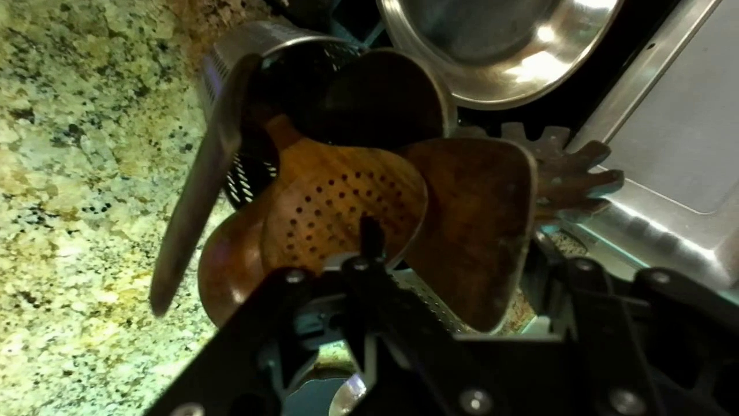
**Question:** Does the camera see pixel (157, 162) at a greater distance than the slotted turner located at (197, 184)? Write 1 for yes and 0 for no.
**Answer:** 1

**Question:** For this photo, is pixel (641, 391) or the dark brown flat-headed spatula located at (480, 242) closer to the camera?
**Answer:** Pixel (641, 391).

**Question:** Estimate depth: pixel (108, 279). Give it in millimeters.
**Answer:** 414 mm.

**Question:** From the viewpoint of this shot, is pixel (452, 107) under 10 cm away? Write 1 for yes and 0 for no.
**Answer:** 0

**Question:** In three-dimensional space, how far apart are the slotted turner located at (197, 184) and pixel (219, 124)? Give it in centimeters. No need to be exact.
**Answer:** 2 cm.

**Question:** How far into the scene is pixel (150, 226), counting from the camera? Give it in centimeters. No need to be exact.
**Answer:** 41 cm.

